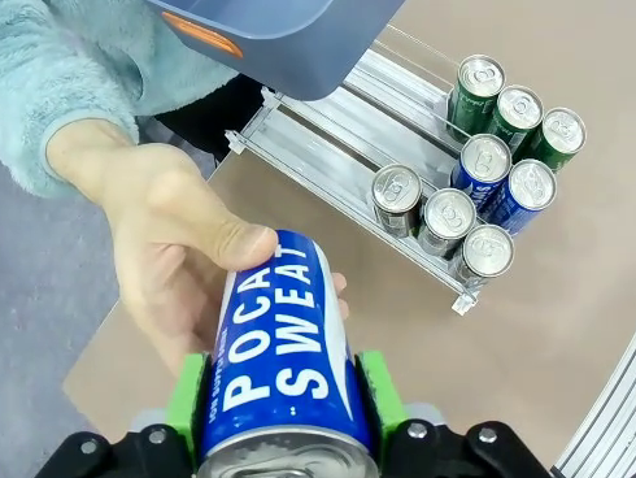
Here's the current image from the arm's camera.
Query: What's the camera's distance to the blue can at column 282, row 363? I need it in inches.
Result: Approx. 5 inches.
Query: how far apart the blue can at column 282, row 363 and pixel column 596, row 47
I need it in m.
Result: Approx. 0.72 meters.
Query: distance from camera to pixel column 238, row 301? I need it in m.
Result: Approx. 0.16 meters.
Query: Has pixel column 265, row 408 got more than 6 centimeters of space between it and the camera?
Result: Yes.
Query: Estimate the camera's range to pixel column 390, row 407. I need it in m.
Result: Approx. 0.12 meters.
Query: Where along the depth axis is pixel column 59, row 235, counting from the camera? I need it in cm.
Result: Approx. 162 centimeters.
